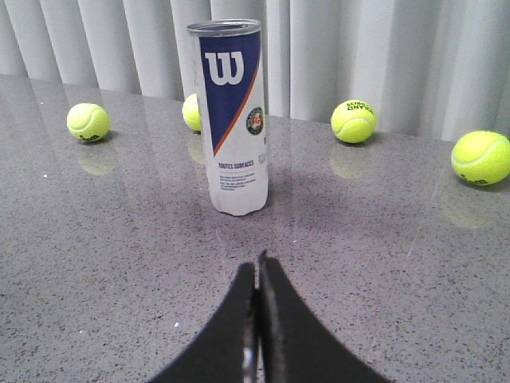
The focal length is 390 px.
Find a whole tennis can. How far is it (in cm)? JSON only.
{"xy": [227, 45], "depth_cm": 35.9}
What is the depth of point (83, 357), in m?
0.31
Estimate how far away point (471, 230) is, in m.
0.42
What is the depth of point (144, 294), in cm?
36.5
